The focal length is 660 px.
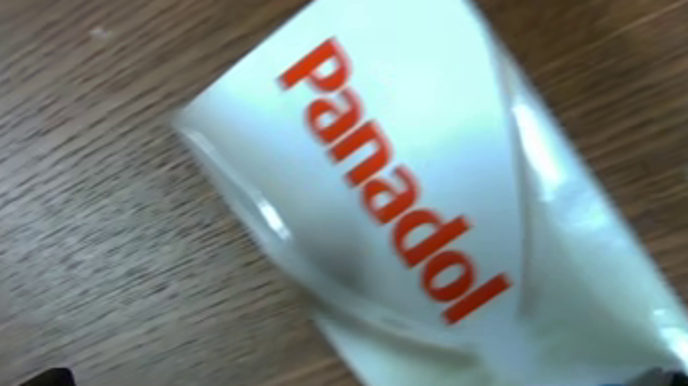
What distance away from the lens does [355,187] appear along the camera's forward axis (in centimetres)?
9.9

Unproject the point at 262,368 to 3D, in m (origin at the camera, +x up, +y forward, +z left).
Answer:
(-0.037, 0.140, 0.017)

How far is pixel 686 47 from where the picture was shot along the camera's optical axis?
0.110m

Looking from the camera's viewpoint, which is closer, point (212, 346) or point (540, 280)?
point (540, 280)

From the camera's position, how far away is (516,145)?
92 mm

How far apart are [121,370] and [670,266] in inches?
4.59

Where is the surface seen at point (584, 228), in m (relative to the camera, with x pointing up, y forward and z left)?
(-0.005, 0.092, -0.035)

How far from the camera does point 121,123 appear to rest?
0.140 metres

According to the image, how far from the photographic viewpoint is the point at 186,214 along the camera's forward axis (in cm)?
13.9

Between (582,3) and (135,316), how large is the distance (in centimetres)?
11.2

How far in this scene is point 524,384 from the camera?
9.8 centimetres

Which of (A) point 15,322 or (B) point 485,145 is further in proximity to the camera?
(A) point 15,322

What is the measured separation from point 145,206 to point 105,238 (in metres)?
0.012

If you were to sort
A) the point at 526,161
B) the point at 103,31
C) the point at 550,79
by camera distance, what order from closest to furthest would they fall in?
the point at 526,161 < the point at 550,79 < the point at 103,31

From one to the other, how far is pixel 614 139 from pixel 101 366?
119 millimetres

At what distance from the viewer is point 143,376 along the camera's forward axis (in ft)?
0.486

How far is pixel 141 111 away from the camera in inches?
5.44

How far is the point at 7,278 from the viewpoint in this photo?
0.502ft

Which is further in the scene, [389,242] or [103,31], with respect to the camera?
[103,31]

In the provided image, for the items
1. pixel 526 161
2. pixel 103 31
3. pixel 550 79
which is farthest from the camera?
pixel 103 31

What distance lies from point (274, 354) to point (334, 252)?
0.155 ft

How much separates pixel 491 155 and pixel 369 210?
2.0 centimetres

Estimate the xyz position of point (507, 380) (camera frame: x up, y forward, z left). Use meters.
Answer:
(-0.028, 0.098, -0.025)
